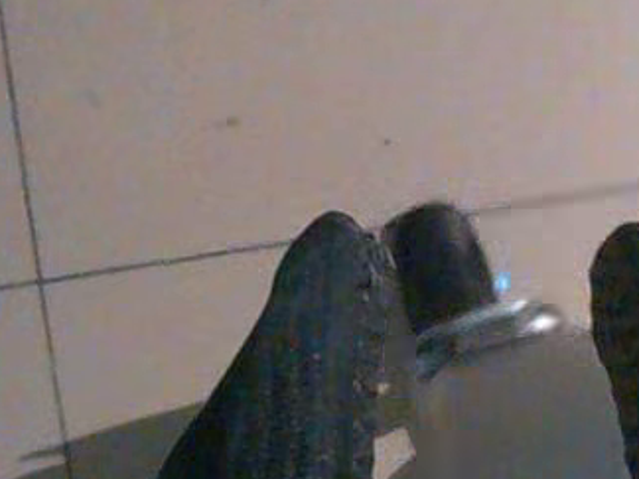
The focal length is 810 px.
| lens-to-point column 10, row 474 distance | 64.8 cm |
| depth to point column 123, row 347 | 63.2 cm |
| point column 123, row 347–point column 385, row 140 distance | 25.4 cm |
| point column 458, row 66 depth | 60.0 cm |
